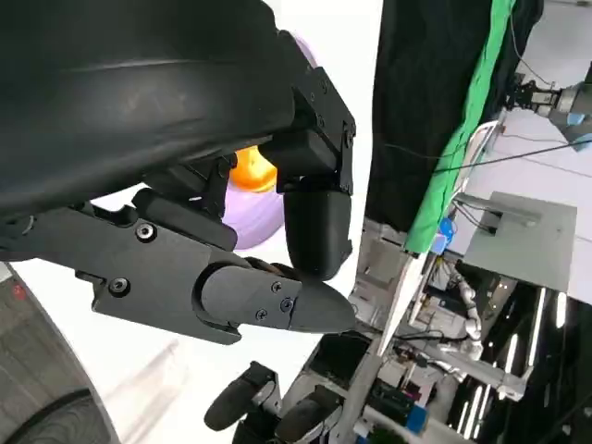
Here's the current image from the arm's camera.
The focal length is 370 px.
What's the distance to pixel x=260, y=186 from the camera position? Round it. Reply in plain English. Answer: The depth of pixel x=260, y=186 is 13 inches.
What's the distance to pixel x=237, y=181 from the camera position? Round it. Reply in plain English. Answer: The depth of pixel x=237, y=181 is 12 inches.
